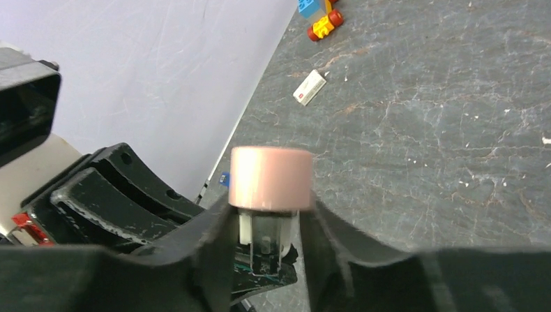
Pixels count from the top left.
Input: the surface at 340,76 vs the surface at 8,209, which is further away
Output: the surface at 340,76
Input: Which sits in front relative to the camera, the surface at 72,162 or the surface at 210,155?
Output: the surface at 72,162
Input: I need to know if the surface at 254,70 is closer than 40 centimetres to the camera.
Output: no
Input: Which is closer to the camera if you compare the surface at 259,52 and the surface at 107,119?
Output: the surface at 107,119
